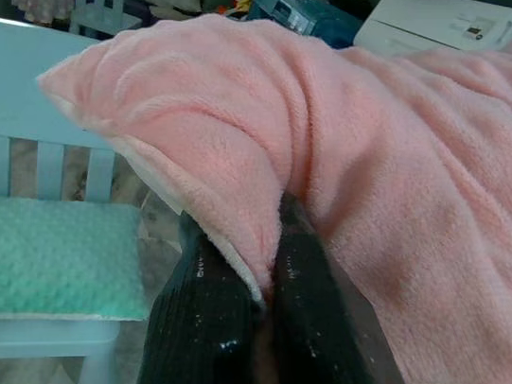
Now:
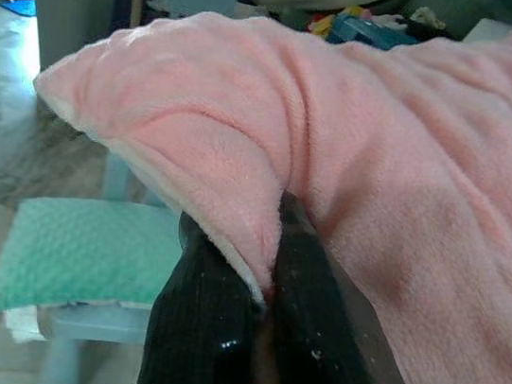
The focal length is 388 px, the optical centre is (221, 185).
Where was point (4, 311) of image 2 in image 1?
out of view
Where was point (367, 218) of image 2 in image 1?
moved
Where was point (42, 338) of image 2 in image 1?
out of view
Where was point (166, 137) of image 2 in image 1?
moved
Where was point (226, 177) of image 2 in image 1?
moved
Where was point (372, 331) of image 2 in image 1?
on the gripper
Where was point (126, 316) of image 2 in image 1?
[5, 328]
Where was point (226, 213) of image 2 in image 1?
moved
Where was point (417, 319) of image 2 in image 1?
moved
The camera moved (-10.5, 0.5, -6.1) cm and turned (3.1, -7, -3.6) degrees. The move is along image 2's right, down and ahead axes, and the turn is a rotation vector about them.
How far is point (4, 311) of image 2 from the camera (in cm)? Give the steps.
In image 1: out of view, so can't triangulate
Depth ≈ 60.7 cm
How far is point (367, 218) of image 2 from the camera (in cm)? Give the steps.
In image 1: it moved, so can't triangulate
Depth ≈ 8.9 cm
